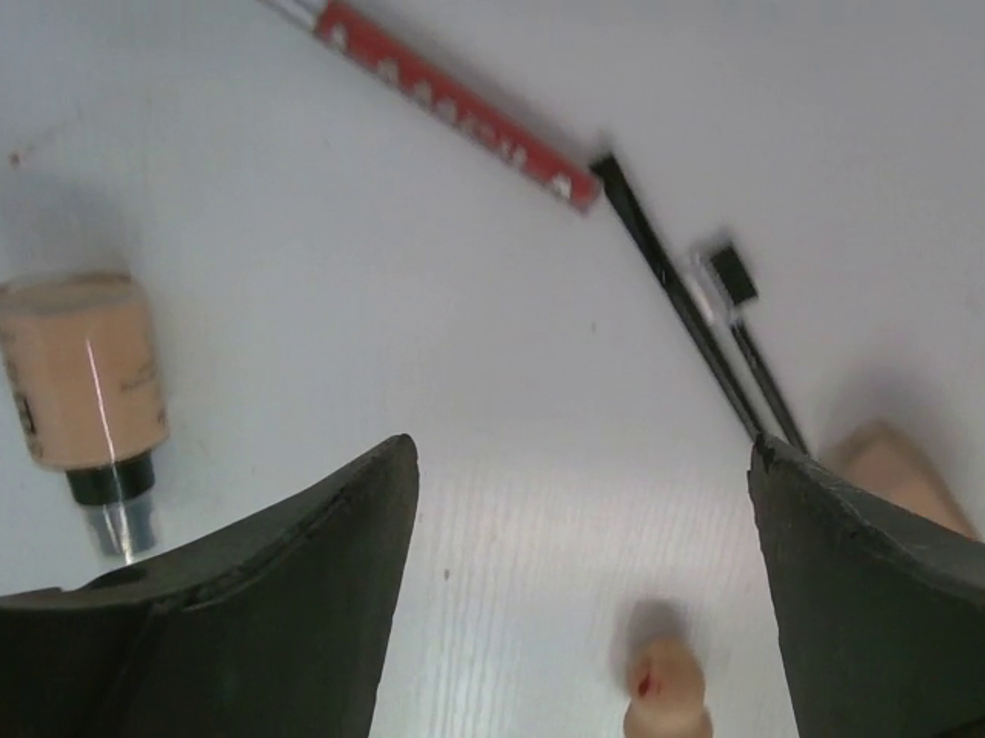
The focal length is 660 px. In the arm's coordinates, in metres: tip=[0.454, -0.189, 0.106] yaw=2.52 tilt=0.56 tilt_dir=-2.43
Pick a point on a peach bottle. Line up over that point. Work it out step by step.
Peach bottle: at (79, 377)
Spot straight below the gripper: (548, 337)
Error right in the picture: about -0.137 m
Error up in the picture: about 0.004 m
Picture right, in the arm's axes = (cos(yaw), sin(yaw)) = (cos(2.52), sin(2.52)) = (-0.813, 0.582)
Picture up, in the arm's axes = (-sin(yaw), cos(yaw)) = (-0.582, -0.813)
Move = error right * picture right + error up * picture up = -0.137 * (-0.813, 0.582) + 0.004 * (-0.582, -0.813) = (0.109, -0.083) m
Goal = tip + move = (0.454, -0.189) + (0.109, -0.083) = (0.563, -0.272) m
Length of the move = sqrt(0.109^2 + (-0.083)^2) = 0.137 m
Already lined up (within 0.02 m)? 0.137 >= 0.02, so no
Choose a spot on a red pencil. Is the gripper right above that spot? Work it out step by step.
Red pencil: at (459, 108)
Spot straight below the gripper: (548, 337)
Error right in the picture: about -0.026 m
Error up in the picture: about 0.075 m
Picture right, in the arm's axes = (cos(yaw), sin(yaw)) = (cos(2.52), sin(2.52)) = (-0.813, 0.582)
Picture up, in the arm's axes = (-sin(yaw), cos(yaw)) = (-0.582, -0.813)
Move = error right * picture right + error up * picture up = -0.026 * (-0.813, 0.582) + 0.075 * (-0.582, -0.813) = (-0.023, -0.076) m
Goal = tip + move = (0.454, -0.189) + (-0.023, -0.076) = (0.431, -0.265) m
Length of the move = sqrt((-0.023)^2 + (-0.076)^2) = 0.079 m
Lined up (within 0.02 m)? 0.079 >= 0.02, so no
